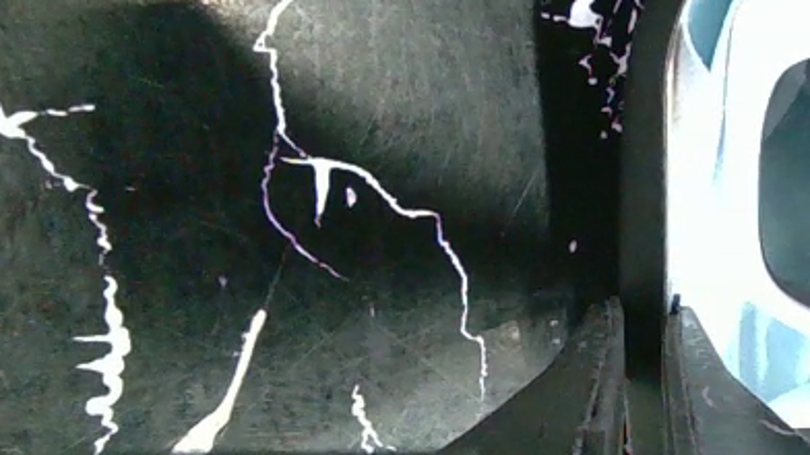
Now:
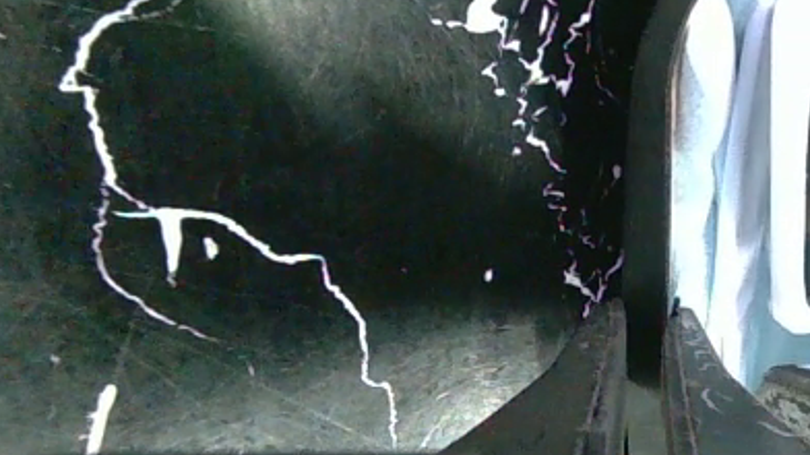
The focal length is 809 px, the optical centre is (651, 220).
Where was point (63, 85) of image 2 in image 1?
[255, 46]
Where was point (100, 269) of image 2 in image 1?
[265, 206]
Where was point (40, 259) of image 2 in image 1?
[221, 192]
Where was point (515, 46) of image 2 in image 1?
[607, 42]
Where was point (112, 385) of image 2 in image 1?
[263, 310]
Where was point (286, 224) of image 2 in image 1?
[411, 182]
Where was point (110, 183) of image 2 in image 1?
[281, 131]
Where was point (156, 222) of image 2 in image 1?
[311, 169]
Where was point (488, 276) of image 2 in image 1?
[573, 246]
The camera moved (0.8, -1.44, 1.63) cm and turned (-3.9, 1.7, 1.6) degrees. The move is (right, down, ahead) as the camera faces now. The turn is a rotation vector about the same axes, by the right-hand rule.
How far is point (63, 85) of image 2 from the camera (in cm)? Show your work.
In image 1: (255, 46)
Lens distortion: too large to triangulate
Depth by eye ≈ 9.0 cm
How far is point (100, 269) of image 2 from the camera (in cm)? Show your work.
In image 1: (265, 206)
Lens distortion: too large to triangulate
Depth by eye ≈ 9.8 cm
